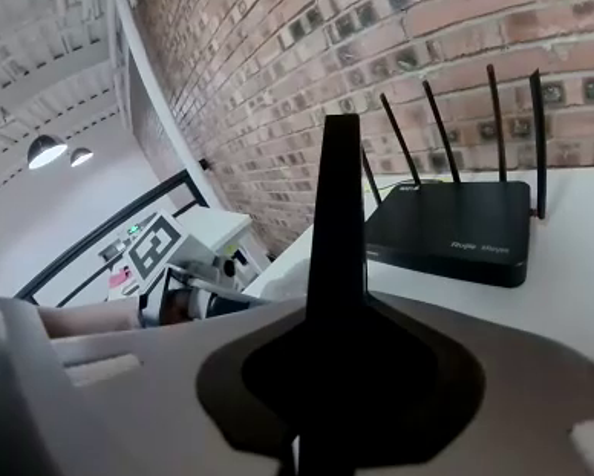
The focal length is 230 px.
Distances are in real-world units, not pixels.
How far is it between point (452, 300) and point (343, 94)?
51.7 cm

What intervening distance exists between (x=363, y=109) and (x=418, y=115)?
145 mm

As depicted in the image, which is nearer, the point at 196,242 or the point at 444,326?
the point at 444,326

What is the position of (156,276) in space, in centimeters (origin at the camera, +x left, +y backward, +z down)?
(11.8, -19.4, 3.6)

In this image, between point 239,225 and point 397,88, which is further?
point 239,225

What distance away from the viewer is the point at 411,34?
29.0 cm

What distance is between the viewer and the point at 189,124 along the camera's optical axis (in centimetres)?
149.1

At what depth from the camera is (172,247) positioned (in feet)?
0.67

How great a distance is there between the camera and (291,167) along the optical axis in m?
0.89

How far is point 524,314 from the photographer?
17.9 centimetres

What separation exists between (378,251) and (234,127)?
3.181 feet

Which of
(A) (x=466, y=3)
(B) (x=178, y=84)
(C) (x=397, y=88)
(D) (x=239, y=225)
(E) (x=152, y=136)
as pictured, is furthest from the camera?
(E) (x=152, y=136)

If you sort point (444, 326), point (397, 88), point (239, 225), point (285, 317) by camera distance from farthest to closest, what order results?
point (239, 225) > point (397, 88) > point (285, 317) > point (444, 326)

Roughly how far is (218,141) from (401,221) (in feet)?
4.09

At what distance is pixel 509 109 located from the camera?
258 millimetres

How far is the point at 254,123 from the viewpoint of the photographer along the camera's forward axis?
87.7cm

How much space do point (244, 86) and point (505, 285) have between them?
963mm

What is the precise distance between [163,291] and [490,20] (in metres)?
0.56

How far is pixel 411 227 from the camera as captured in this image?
321 mm

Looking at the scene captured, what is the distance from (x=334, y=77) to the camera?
483 millimetres

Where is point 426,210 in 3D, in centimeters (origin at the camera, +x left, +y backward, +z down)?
(-20.2, -32.8, -3.7)

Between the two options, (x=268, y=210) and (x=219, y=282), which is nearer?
(x=219, y=282)

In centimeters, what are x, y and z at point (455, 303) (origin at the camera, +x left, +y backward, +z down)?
(-18.3, -24.2, 8.9)
